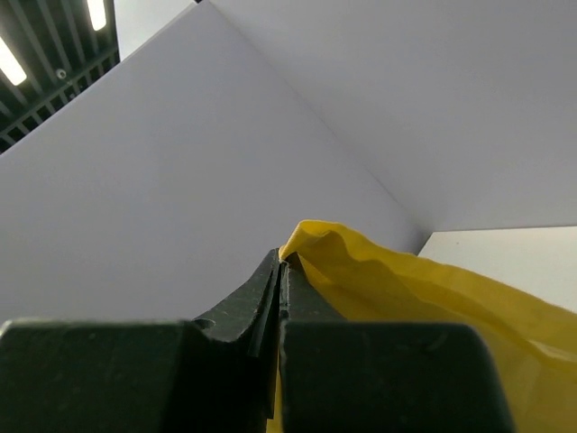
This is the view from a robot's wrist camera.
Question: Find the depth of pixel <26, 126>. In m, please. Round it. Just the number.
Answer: 4.45

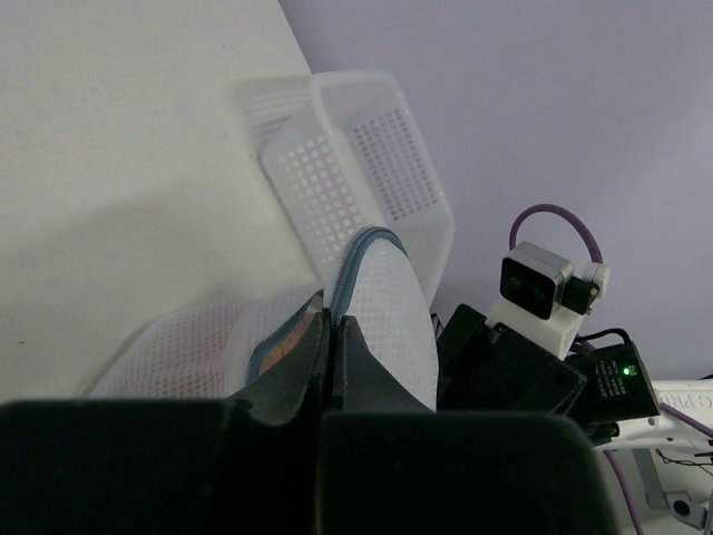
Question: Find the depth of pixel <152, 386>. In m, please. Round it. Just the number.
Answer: 0.24

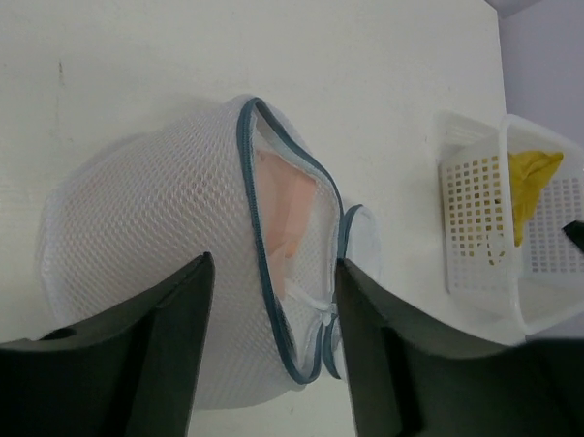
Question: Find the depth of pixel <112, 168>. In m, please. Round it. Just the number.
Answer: 0.20

